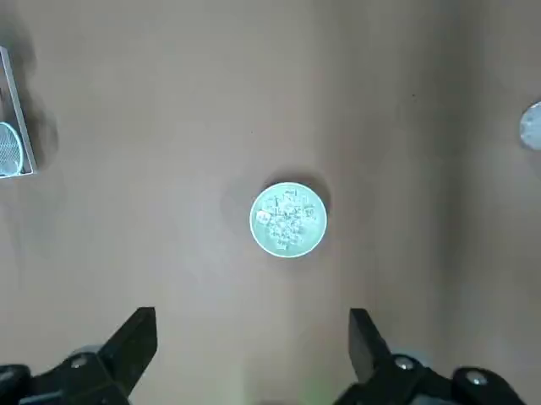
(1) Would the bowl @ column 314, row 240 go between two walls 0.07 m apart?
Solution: No
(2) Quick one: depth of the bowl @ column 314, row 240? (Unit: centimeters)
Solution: That's 59.6 cm.
